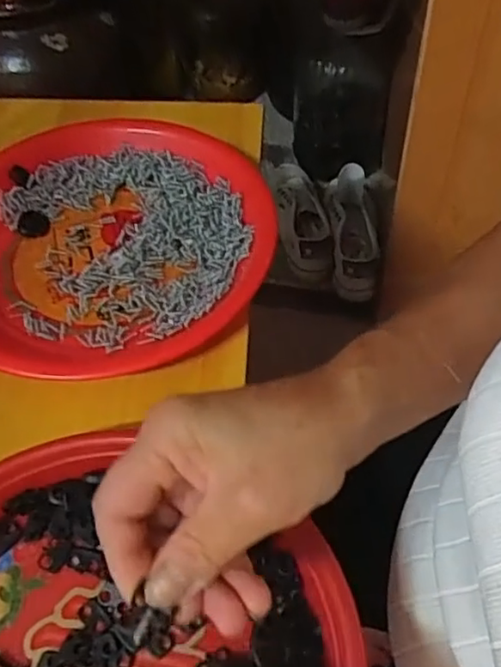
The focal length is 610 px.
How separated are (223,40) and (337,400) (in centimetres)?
107.5

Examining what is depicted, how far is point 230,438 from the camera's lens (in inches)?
8.81

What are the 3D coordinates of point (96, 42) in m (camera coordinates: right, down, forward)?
(-0.263, -0.504, 1.107)

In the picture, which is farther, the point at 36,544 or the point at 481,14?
the point at 481,14

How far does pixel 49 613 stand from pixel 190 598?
11.7 centimetres

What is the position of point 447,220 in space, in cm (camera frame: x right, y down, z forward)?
(26.4, -15.1, 80.3)

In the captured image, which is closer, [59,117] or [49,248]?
[49,248]

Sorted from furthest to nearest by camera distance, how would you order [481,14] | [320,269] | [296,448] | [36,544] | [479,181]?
[320,269] → [479,181] → [481,14] → [36,544] → [296,448]

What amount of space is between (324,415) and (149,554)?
0.085 metres

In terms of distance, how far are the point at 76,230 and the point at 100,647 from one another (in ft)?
0.916

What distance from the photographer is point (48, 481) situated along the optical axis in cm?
33.5

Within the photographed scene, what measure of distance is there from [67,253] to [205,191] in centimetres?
10.9

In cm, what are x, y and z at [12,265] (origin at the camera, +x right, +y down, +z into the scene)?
(-16.2, -4.6, 43.8)

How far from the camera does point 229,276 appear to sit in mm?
417

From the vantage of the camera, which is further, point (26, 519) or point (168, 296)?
point (168, 296)

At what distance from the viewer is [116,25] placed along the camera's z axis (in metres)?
1.065

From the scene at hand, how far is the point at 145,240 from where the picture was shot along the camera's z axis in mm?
437

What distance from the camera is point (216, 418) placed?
22.9 centimetres

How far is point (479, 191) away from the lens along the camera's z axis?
0.758 m

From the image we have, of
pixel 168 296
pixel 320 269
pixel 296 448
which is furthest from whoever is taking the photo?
pixel 320 269

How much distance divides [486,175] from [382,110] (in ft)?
1.141

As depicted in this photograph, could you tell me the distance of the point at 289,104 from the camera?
4.471ft

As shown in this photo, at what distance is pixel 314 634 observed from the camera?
28.5 centimetres
